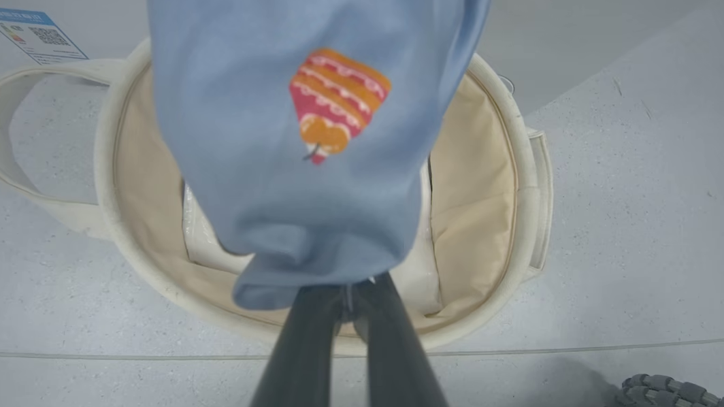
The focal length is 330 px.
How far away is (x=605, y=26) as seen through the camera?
0.259 m

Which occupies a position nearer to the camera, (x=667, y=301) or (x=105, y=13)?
(x=105, y=13)

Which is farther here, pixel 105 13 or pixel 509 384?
pixel 509 384

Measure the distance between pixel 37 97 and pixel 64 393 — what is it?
14.20 inches

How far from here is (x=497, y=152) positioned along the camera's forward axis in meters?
0.275

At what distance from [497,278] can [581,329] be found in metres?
0.357

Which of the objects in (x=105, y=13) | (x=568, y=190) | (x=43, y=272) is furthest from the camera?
(x=568, y=190)

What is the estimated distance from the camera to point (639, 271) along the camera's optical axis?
0.534 meters

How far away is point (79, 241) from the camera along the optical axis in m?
0.394

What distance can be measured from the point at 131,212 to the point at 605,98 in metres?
0.715

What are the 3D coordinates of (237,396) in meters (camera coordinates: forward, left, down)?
(0.396, 0.151, 0.233)

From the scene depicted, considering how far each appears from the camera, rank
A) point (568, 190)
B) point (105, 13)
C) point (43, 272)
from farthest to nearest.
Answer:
point (568, 190), point (43, 272), point (105, 13)

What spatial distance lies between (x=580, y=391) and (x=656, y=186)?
0.374 m

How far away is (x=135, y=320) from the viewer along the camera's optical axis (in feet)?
1.280

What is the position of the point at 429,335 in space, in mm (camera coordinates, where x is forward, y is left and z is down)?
(240, -47, 95)

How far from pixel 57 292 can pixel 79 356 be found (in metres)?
0.080

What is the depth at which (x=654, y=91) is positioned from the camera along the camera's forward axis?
61.0 centimetres

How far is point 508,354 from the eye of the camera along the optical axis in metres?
0.469

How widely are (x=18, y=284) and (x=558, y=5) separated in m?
0.615

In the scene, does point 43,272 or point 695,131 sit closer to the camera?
point 43,272

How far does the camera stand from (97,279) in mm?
390

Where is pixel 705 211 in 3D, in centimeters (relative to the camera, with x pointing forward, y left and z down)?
(58.6, -62.2, 1.4)

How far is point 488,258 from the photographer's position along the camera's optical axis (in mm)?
265
